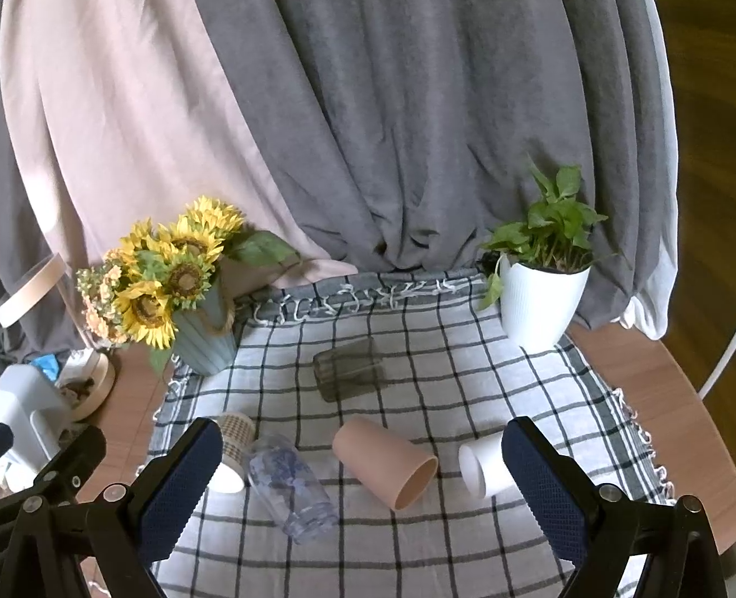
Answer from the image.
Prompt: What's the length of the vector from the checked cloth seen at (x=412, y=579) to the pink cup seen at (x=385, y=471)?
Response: 12.9 cm

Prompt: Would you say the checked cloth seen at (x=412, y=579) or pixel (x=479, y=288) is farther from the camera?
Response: pixel (x=479, y=288)

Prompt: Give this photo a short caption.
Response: Cups lying on a checked cloth

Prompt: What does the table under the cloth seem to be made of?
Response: Wood, or something wood-look

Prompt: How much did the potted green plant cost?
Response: The photo doesn't show what the plant cost, so I can't tell.

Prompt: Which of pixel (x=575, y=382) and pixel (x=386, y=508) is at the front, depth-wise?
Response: pixel (x=386, y=508)

